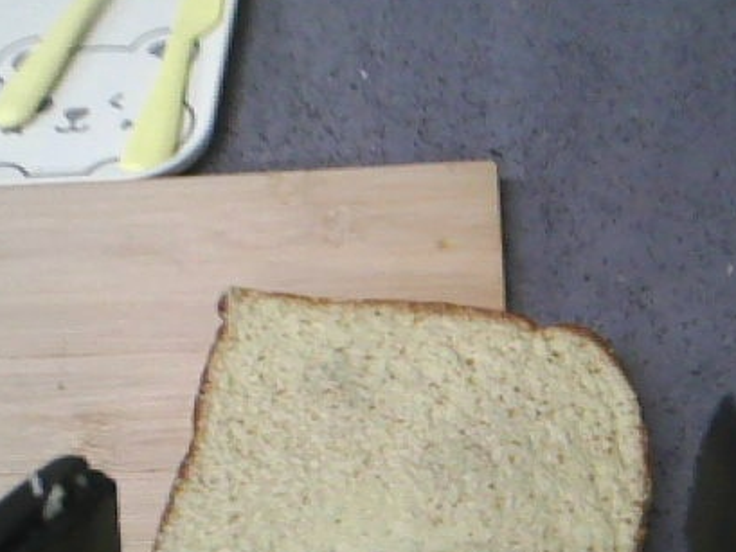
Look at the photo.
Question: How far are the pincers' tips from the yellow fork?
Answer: approx 38.8 cm

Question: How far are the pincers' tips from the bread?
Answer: approx 15.6 cm

